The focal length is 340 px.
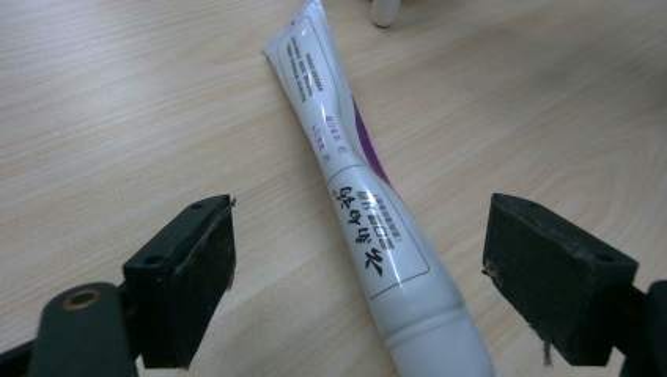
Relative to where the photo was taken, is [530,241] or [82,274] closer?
[530,241]

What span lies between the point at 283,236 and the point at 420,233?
0.180ft

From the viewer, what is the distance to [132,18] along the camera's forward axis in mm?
216

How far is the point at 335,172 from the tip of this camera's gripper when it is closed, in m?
0.03

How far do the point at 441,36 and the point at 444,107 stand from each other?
0.254 feet

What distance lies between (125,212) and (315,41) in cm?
12.0

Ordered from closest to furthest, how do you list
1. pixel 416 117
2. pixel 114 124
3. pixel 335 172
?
pixel 335 172
pixel 114 124
pixel 416 117

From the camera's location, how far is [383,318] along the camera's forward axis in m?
0.11

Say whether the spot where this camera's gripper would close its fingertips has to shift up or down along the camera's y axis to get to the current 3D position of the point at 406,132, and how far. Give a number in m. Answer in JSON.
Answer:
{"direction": "up", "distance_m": 0.037}

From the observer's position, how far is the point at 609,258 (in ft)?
0.20

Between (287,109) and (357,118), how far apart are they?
42mm

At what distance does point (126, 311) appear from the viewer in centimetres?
6.2

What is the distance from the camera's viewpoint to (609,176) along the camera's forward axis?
181mm

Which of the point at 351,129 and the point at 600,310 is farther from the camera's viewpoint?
the point at 351,129

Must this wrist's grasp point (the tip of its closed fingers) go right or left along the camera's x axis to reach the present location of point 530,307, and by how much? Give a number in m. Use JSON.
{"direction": "right", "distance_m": 0.036}

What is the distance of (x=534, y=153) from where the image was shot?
7.28 inches

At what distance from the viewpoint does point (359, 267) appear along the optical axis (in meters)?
0.12

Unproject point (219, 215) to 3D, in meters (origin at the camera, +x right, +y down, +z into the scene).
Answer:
(-0.029, 0.007, 0.086)

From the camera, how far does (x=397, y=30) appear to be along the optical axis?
0.793 ft

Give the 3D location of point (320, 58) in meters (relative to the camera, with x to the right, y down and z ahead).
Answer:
(-0.007, -0.064, 0.168)

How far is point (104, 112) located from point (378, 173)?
0.451ft

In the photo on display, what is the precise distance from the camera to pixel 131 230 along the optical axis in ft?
0.44

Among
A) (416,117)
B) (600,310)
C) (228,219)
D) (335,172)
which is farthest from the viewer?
(416,117)

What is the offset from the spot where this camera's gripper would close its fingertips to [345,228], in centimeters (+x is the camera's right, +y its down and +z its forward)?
(-0.5, 0.7, 1.3)

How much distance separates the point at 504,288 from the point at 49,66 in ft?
0.77

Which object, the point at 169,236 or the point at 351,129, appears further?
the point at 351,129

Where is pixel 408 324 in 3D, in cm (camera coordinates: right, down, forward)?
(2.3, 4.1, 10.3)
